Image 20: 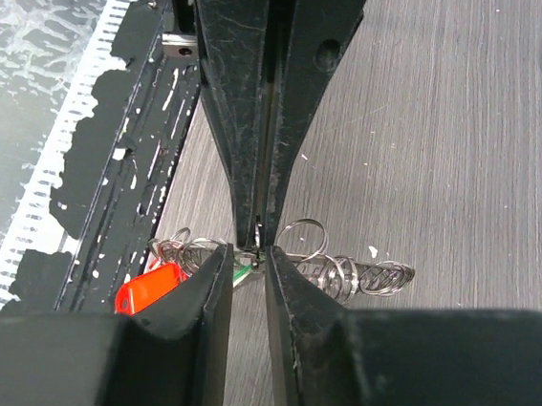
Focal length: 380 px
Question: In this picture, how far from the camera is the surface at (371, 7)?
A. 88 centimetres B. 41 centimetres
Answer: B. 41 centimetres

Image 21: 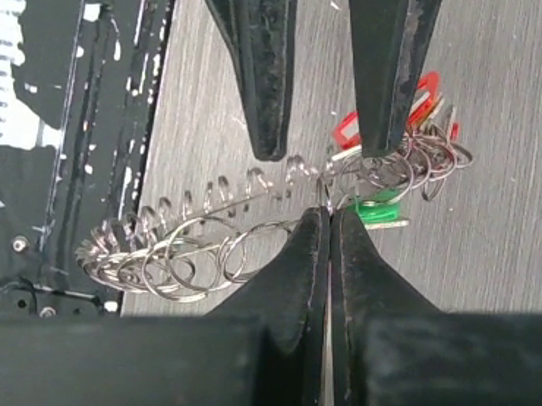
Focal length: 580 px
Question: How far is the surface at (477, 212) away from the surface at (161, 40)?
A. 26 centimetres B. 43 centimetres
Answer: A. 26 centimetres

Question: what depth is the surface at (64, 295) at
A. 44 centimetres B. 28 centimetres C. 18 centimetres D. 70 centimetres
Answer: A. 44 centimetres

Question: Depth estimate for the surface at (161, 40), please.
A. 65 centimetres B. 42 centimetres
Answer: B. 42 centimetres

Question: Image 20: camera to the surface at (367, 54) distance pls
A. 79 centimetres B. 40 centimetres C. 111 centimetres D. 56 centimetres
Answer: B. 40 centimetres

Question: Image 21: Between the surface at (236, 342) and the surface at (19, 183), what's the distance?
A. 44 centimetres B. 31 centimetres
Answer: A. 44 centimetres

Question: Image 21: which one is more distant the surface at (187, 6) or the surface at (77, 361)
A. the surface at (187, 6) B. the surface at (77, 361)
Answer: A. the surface at (187, 6)

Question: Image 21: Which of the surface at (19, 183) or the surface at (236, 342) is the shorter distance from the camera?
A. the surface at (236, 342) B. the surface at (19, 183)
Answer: A. the surface at (236, 342)

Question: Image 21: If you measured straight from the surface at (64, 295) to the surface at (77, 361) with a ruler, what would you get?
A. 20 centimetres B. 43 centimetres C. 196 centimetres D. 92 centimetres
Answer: B. 43 centimetres

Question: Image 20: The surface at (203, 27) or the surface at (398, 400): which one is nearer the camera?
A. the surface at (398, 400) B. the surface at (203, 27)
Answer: A. the surface at (398, 400)

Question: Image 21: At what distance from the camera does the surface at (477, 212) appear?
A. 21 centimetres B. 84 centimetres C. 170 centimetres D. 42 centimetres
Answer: D. 42 centimetres

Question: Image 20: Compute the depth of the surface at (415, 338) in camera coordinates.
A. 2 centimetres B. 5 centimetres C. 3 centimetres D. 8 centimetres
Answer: C. 3 centimetres

